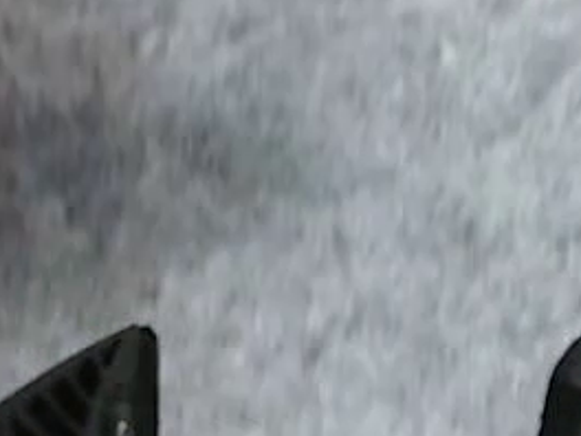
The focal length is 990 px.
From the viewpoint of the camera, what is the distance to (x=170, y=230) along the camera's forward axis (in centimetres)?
18.0

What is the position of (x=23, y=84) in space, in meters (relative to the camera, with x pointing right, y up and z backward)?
(-0.049, 0.024, -0.180)

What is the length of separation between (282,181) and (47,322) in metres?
0.049

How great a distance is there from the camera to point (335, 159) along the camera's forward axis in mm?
183

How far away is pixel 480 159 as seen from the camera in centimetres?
18.5

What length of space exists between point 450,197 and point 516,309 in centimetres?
2.4

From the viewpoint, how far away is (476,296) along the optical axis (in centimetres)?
18.3

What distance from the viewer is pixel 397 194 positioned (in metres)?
0.184

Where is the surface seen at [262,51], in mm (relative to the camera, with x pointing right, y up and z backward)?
(-5, 31, -183)

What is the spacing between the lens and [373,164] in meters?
0.184

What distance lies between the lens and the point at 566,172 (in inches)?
7.33

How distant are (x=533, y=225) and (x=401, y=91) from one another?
3.5 cm

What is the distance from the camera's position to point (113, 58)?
0.181 metres

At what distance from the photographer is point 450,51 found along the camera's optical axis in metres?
0.186

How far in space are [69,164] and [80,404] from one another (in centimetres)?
7.6

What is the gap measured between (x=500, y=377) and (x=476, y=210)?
31mm

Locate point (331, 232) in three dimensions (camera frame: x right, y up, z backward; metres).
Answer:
(0.007, -0.003, -0.182)

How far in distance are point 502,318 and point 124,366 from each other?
8.8cm
